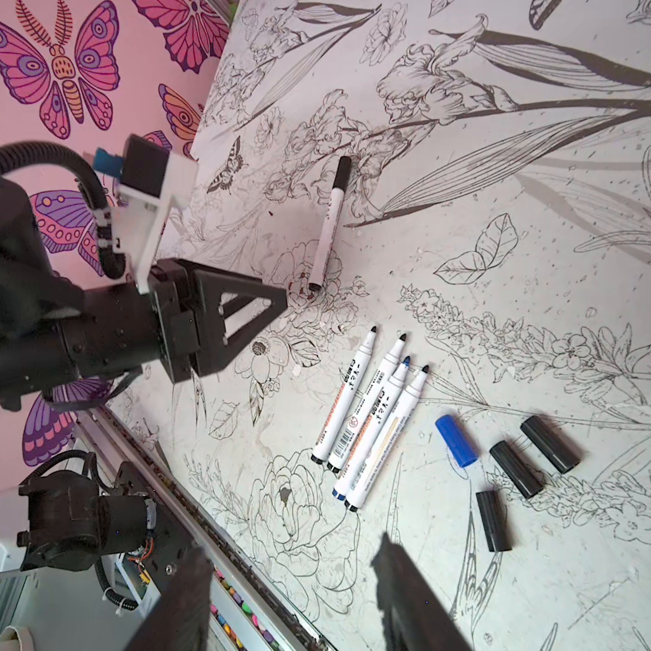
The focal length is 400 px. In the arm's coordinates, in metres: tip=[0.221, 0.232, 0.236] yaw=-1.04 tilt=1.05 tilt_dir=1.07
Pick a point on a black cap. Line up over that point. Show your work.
Black cap: pixel (539, 434)
Going straight down, the gripper lands at: (523, 530)
Offset right in the image ≈ 0.023 m
Offset up in the image ≈ 0.053 m
Image right, in the arm's axes = (cos(yaw), sin(yaw)) = (cos(-1.04), sin(-1.04)) = (0.506, -0.862)
Image up, in the arm's axes = (-sin(yaw), cos(yaw)) = (0.862, 0.506)
Move = offset right × image right + offset up × image up = 0.023 × (0.506, -0.862) + 0.053 × (0.862, 0.506) = (0.057, 0.007) m
Target = tip + move = (0.221, 0.232) + (0.057, 0.007) = (0.278, 0.239) m
Length of the move = √(0.057² + 0.007²) = 0.057 m
Lined up before moving (within 0.02 m)? 0.057 ≥ 0.02, so no
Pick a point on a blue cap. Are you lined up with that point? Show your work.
Blue cap: pixel (453, 436)
Going straight down, the gripper lands at: (523, 530)
Offset right in the image ≈ -0.032 m
Offset up in the image ≈ 0.057 m
Image right, in the arm's axes = (cos(yaw), sin(yaw)) = (cos(-1.04), sin(-1.04)) = (0.506, -0.862)
Image up, in the arm's axes = (-sin(yaw), cos(yaw)) = (0.862, 0.506)
Move = offset right × image right + offset up × image up = -0.032 × (0.506, -0.862) + 0.057 × (0.862, 0.506) = (0.033, 0.056) m
Target = tip + move = (0.221, 0.232) + (0.033, 0.056) = (0.254, 0.288) m
Length of the move = √(0.033² + 0.056²) = 0.065 m
Lined up (within 0.02 m)? 0.065 ≥ 0.02, so no
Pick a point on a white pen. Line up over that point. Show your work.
White pen: pixel (394, 424)
Going straight down, the gripper lands at: (523, 530)
Offset right in the image ≈ -0.075 m
Offset up in the image ≈ 0.070 m
Image right, in the arm's axes = (cos(yaw), sin(yaw)) = (cos(-1.04), sin(-1.04)) = (0.506, -0.862)
Image up, in the arm's axes = (-sin(yaw), cos(yaw)) = (0.862, 0.506)
Move = offset right × image right + offset up × image up = -0.075 × (0.506, -0.862) + 0.070 × (0.862, 0.506) = (0.022, 0.100) m
Target = tip + move = (0.221, 0.232) + (0.022, 0.100) = (0.243, 0.332) m
Length of the move = √(0.022² + 0.100²) = 0.102 m
Lined up before moving (within 0.02 m)? 0.102 ≥ 0.02, so no
